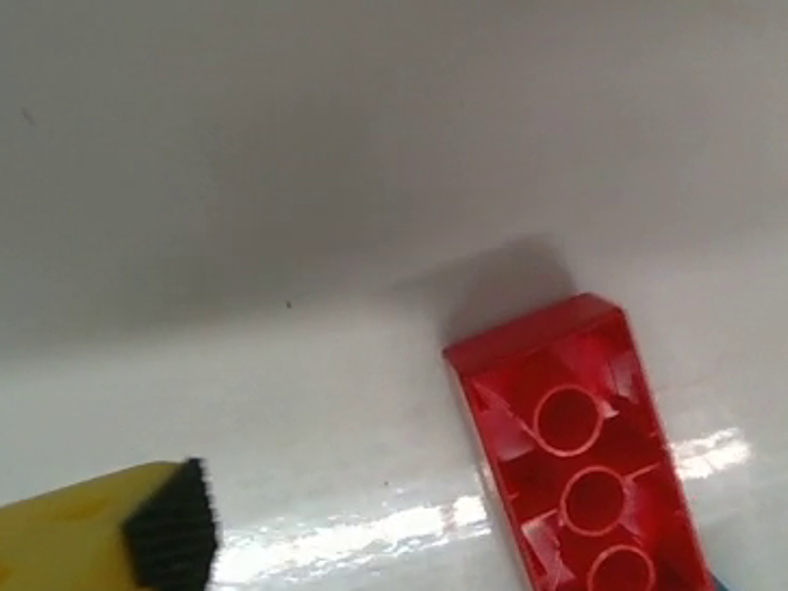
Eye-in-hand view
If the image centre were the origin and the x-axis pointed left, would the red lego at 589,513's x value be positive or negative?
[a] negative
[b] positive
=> a
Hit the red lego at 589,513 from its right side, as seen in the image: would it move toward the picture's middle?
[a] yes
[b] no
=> a
